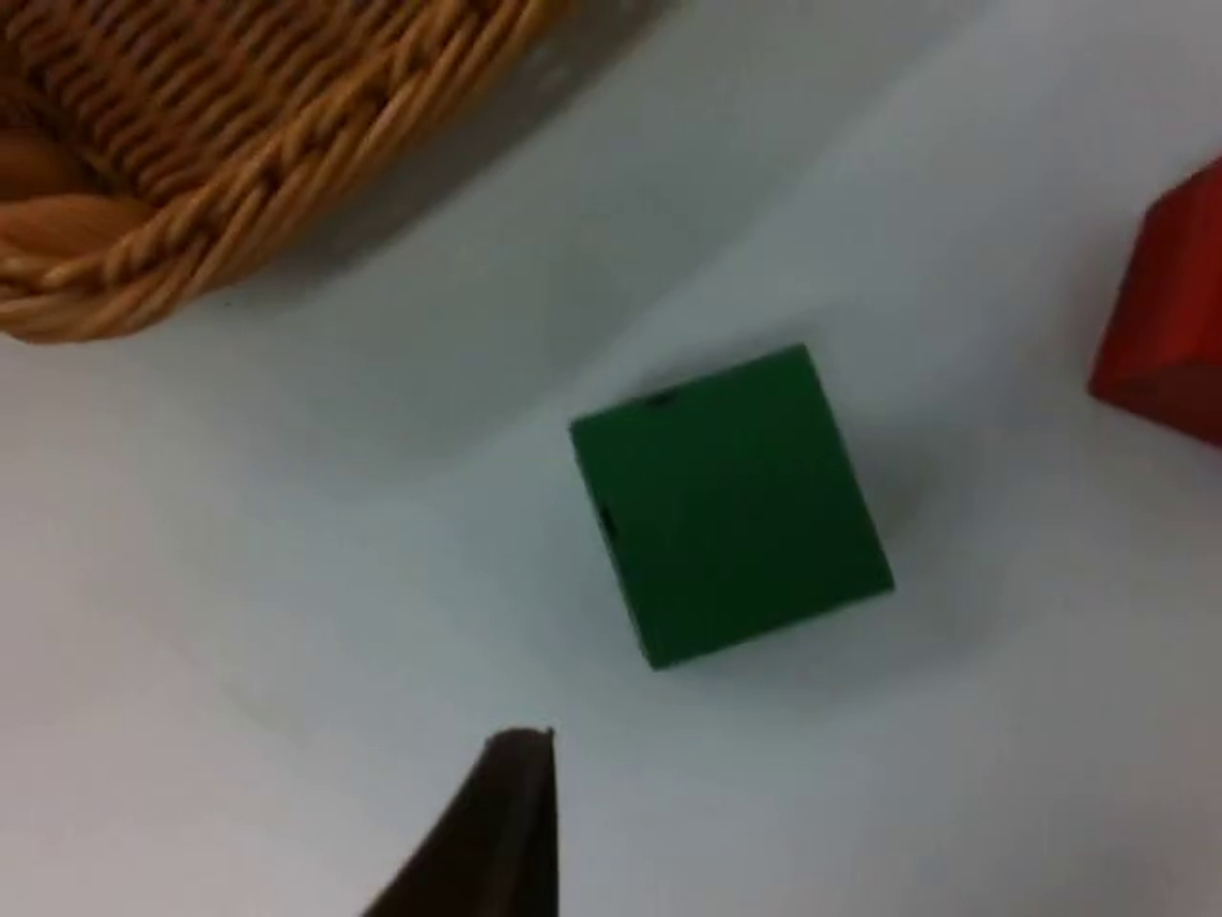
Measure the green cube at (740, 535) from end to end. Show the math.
True size ≈ 4.9 cm
Edge pixels: (689, 384), (772, 628)
Size in pixels = √((772 − 689)² + (628 − 384)²) = 258 px
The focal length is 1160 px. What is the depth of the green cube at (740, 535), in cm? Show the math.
Distance = focal length × true size ÷ size in pixels = 1160 × 4.9 ÷ 258 = 22.0 cm
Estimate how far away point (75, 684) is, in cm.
26.0
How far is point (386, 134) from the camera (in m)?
0.210
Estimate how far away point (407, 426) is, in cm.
26.8
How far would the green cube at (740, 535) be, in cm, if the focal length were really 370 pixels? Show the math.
Distance = focal length × true size ÷ size in pixels = 370 × 4.9 ÷ 258 = 7.0 cm
